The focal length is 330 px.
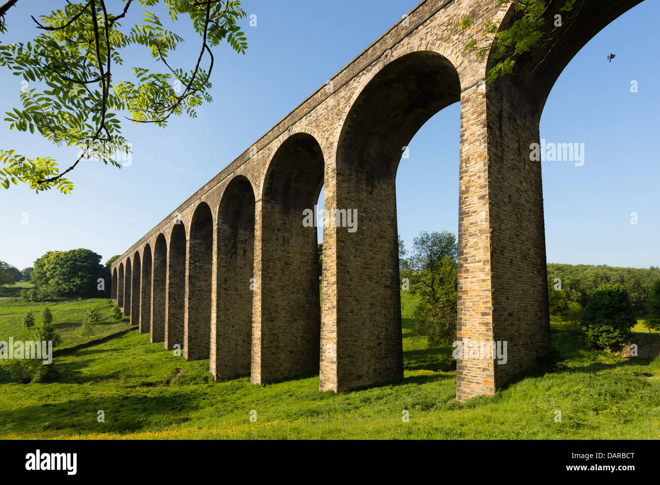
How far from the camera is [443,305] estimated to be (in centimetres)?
1767

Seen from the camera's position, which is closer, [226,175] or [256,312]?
[256,312]

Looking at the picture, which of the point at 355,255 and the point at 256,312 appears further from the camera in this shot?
the point at 256,312

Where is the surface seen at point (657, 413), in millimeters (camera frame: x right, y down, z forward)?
(5085, 2655, 5148)

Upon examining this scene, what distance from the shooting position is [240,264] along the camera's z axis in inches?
784

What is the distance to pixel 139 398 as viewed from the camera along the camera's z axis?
15398mm

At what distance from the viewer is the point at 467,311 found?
25.2 ft

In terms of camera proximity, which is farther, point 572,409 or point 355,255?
point 355,255

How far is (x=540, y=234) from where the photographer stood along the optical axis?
9.50 m

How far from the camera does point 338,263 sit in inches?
459

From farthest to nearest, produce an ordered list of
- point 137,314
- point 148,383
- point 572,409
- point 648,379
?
point 137,314 > point 148,383 > point 648,379 > point 572,409

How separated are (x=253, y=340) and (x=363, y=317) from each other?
6.36 meters

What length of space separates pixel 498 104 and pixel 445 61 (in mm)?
2363

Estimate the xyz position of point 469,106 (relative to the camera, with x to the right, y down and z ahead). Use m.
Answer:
(3.45, -3.36, 8.20)

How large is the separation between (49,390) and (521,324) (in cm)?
2406

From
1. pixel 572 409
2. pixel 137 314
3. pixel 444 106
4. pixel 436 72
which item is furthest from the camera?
pixel 137 314

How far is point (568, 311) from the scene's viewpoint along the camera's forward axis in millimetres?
25734

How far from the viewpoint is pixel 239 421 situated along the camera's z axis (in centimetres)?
1027

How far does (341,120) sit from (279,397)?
10.6 meters

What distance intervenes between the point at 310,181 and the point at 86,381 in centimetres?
1845

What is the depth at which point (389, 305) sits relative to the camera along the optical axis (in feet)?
42.7

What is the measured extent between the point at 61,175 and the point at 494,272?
7643 millimetres

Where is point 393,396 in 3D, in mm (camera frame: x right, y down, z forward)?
(1880, 4597, 9852)
